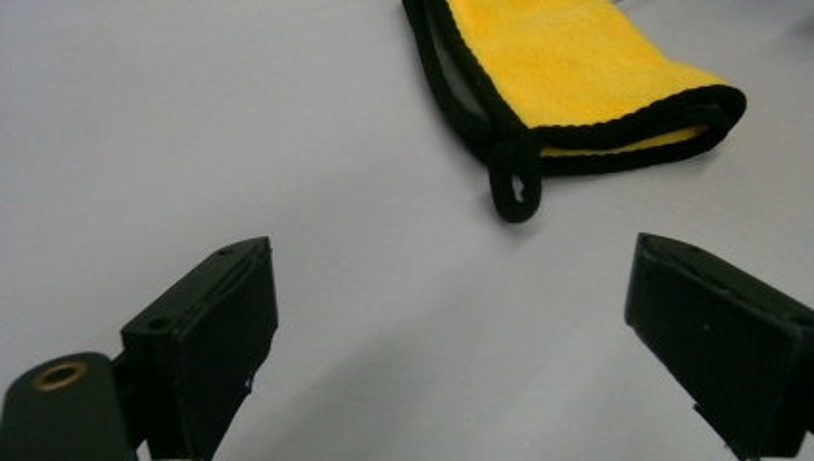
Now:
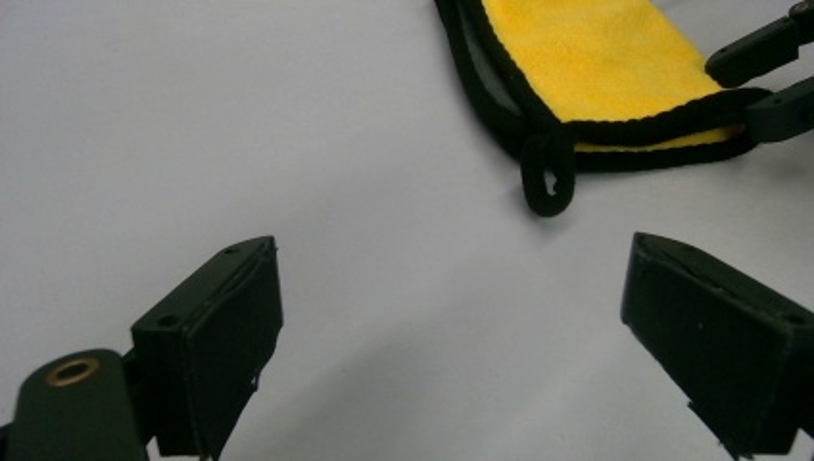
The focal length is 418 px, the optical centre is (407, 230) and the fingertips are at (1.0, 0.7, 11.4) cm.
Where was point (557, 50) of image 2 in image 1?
[524, 55]
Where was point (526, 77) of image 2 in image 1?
[494, 83]
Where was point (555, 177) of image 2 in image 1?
[523, 183]
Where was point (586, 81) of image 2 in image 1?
[552, 86]
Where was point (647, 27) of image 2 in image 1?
[612, 30]
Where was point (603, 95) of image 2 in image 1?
[569, 99]
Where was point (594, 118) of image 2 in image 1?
[560, 122]
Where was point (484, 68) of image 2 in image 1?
[452, 73]
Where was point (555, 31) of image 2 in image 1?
[522, 35]
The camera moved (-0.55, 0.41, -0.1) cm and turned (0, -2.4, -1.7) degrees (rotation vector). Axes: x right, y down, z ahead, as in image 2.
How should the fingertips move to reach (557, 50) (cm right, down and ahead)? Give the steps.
In image 1: (524, 55)
Lens distortion: small
With the camera's turn undone = (524, 55) rotated by (0, 2.4, 1.7) degrees = (548, 57)
Disparity in x = 548 - 557 = -9 px, too small to triangulate
Depth ≈ 23.5 cm
Right of the camera = (x - centre x) × depth / focal length = (557 - 407) × 23.5 / 418 = 8.4 cm
Down from the camera = (y - centre y) × depth / focal length = (50 - 230) × 23.5 / 418 = -10.1 cm
Offset = (right, down, depth) - fingertips = (8.4, -10.1, 23.5) - (1.0, 0.7, 11.4) = (7.4, -10.8, 12.1) cm
Would the fingertips close on that exact spot? no
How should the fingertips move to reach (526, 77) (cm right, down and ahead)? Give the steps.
In image 1: (494, 83)
Lens distortion: small
With the camera's turn undone = (494, 83) rotated by (0, 2.4, 1.7) degrees = (517, 84)
Disparity in x = 517 - 526 = -9 px, too small to triangulate
Depth ≈ 21.5 cm
Right of the camera = (x - centre x) × depth / focal length = (526 - 407) × 21.5 / 418 = 6.1 cm
Down from the camera = (y - centre y) × depth / focal length = (77 - 230) × 21.5 / 418 = -7.9 cm
Offset = (right, down, depth) - fingertips = (6.1, -7.9, 21.5) - (1.0, 0.7, 11.4) = (5.1, -8.6, 10.1) cm
Would the fingertips close on that exact spot? no
